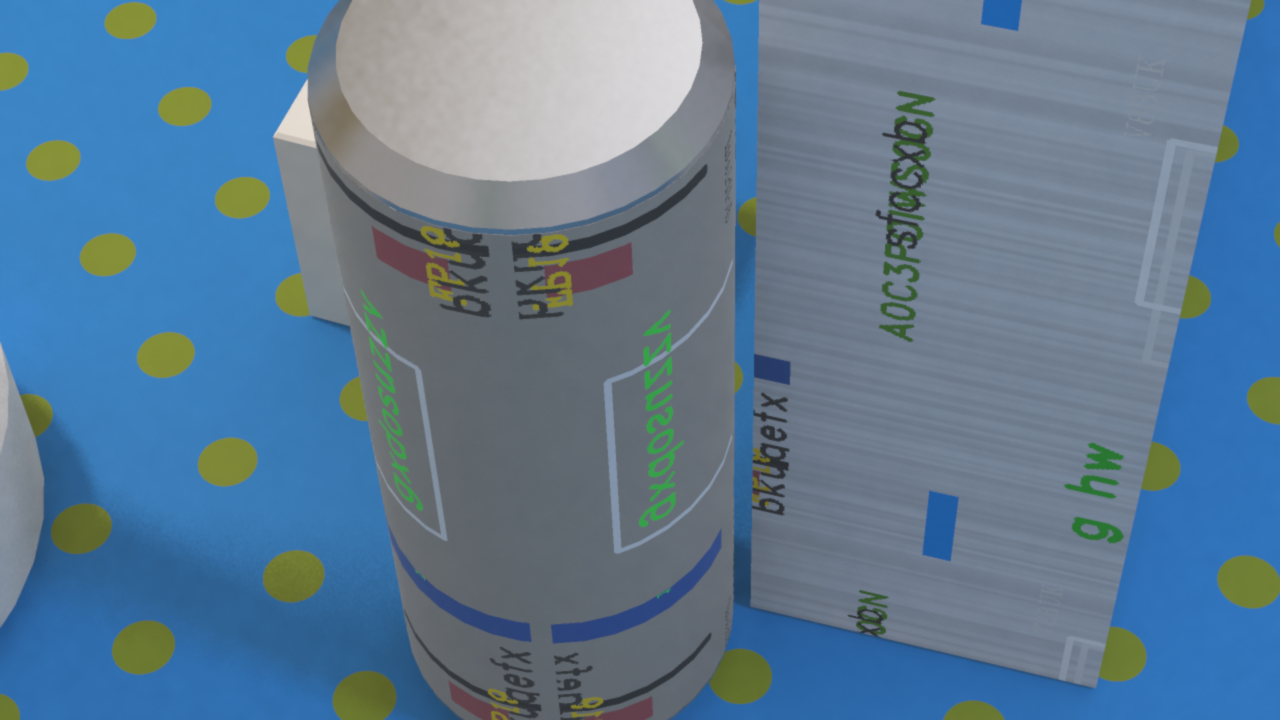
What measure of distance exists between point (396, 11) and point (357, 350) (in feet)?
0.169

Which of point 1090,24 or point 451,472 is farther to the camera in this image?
point 451,472

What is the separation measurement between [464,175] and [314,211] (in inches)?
5.44

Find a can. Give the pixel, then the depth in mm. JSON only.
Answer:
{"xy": [543, 336], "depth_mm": 317}

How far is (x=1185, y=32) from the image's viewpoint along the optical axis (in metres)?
0.294

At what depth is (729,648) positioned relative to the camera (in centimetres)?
41.6

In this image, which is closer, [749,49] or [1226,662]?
[1226,662]

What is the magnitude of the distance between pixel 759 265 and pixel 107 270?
0.539 feet

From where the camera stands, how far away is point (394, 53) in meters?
0.313

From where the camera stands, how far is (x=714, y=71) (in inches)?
12.29

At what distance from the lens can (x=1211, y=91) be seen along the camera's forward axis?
0.985ft

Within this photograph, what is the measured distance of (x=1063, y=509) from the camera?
1.225ft

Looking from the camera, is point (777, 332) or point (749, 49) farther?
point (749, 49)

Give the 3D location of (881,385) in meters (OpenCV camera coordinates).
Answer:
(0.034, 0.004, 0.363)

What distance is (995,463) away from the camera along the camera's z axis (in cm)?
37.0

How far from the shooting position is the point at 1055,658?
1.329 ft

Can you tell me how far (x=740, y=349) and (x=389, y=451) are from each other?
11.2 cm

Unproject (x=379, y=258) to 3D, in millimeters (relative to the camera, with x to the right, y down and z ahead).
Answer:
(-32, -13, 315)
